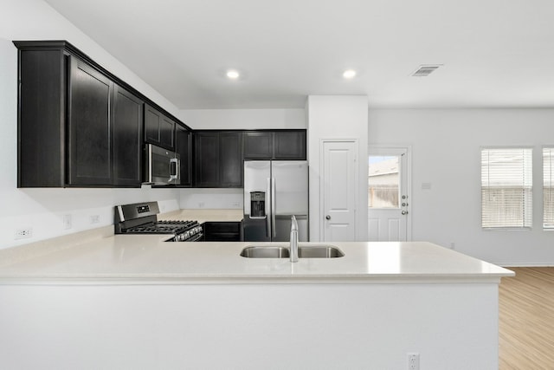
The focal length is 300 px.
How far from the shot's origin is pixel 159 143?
3277mm

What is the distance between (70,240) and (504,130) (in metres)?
6.31

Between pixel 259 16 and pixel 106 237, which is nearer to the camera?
pixel 259 16

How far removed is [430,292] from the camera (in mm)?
1693

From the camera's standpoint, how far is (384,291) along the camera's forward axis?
1694mm

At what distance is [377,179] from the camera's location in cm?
512

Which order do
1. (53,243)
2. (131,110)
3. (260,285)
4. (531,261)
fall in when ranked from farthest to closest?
(531,261)
(131,110)
(53,243)
(260,285)

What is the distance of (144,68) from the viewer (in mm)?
3361

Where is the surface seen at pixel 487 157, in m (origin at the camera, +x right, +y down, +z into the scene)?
(3.64, -0.48, 5.13)

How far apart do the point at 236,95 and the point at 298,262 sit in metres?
3.10

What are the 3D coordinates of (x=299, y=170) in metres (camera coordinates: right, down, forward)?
(0.30, -0.20, 4.05)

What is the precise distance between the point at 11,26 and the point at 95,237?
169 centimetres

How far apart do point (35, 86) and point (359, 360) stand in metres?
2.54

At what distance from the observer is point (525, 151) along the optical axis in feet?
16.8

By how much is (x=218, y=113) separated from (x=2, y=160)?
350 centimetres

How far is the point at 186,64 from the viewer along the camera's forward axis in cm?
323

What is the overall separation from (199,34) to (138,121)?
3.17 ft

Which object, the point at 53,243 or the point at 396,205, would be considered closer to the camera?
the point at 53,243

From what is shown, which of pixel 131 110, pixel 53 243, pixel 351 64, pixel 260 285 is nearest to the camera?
pixel 260 285

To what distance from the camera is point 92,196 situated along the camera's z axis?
2688 mm

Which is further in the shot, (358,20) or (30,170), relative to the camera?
(358,20)

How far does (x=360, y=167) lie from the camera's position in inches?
169

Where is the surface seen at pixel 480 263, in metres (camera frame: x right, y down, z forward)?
(1.25, 0.48, 1.82)
